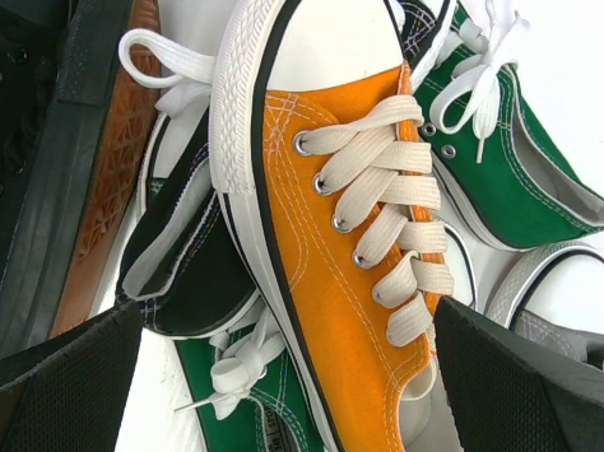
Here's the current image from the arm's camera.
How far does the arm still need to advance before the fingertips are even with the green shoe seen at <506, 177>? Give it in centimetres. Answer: 13.3
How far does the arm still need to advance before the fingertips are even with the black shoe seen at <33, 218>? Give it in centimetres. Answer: 6.3
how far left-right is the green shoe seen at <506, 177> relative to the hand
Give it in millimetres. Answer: 128 right
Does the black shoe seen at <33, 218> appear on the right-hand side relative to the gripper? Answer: no
